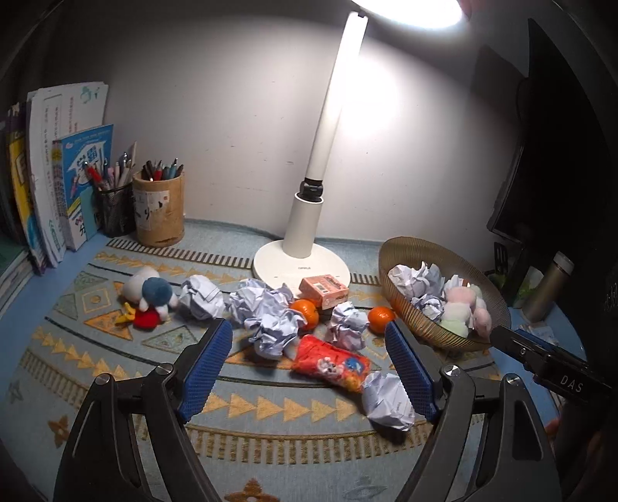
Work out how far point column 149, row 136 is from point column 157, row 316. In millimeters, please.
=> 333 mm
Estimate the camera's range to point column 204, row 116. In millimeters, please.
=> 329 mm
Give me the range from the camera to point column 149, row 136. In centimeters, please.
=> 33.0 cm
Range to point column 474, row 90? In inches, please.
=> 11.7 in
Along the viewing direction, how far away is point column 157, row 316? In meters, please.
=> 0.235 m
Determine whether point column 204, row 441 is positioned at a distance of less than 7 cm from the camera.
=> No
